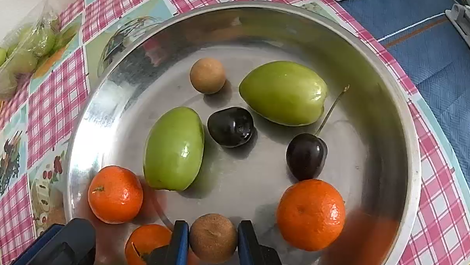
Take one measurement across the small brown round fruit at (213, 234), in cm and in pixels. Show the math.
True size ≈ 2.6 cm
Opposite edges: (213, 213), (213, 263)
Size in pixels = 263 − 213 = 50 px
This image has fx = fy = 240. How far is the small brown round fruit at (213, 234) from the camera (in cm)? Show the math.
Depth = focal length × true size ÷ size in pixels = 240 × 2.6 ÷ 50 = 12.5 cm
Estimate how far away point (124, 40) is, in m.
0.226
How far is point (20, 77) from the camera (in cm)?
29.3
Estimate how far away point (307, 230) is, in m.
0.105
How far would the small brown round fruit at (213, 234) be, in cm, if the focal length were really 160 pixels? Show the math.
Depth = focal length × true size ÷ size in pixels = 160 × 2.6 ÷ 50 = 8.3 cm
